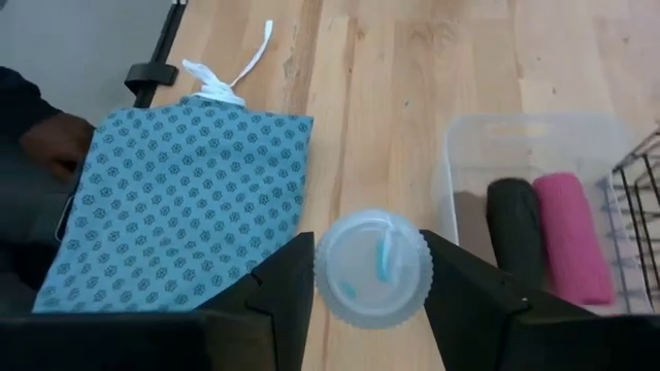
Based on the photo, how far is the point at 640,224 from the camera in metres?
0.309

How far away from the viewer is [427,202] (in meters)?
0.333

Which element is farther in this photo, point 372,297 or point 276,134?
point 276,134

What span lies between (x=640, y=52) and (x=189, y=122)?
20.32 inches

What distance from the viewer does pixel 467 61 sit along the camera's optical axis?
0.399 meters

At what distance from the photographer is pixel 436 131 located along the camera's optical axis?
364 millimetres

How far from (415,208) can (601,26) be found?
13.46 inches

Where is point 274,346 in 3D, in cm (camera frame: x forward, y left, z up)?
(6.1, 1.0, -2.9)

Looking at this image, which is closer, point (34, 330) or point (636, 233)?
point (34, 330)

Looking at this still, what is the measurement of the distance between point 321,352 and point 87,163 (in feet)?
0.911

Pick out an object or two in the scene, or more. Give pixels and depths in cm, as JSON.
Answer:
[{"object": "brown roll", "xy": [473, 224], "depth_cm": 27.4}, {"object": "pink roll", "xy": [572, 247], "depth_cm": 26.4}, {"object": "white cap", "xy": [373, 269], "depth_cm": 9.3}]

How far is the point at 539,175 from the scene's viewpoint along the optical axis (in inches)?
13.23

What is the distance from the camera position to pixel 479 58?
399mm

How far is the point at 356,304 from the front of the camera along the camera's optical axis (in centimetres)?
9.3

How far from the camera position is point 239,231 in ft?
0.961

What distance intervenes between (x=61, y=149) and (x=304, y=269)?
0.627 metres

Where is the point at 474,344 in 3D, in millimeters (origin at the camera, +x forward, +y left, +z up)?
(69, -30, -33)

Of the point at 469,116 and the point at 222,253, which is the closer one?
the point at 222,253
